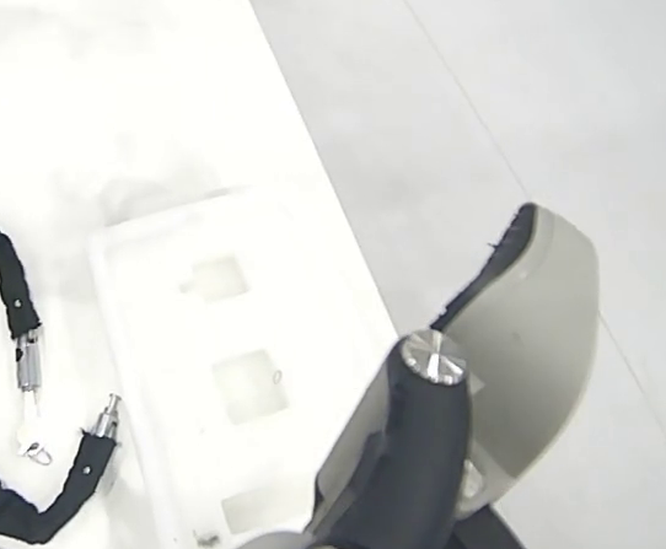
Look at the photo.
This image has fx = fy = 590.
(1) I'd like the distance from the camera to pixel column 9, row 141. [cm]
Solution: 52.4
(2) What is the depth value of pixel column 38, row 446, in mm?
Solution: 448
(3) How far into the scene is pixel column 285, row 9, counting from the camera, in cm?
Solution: 139.6
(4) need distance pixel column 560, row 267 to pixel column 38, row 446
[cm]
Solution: 46.1
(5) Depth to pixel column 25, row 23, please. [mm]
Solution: 574
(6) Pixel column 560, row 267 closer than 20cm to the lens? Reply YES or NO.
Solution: YES
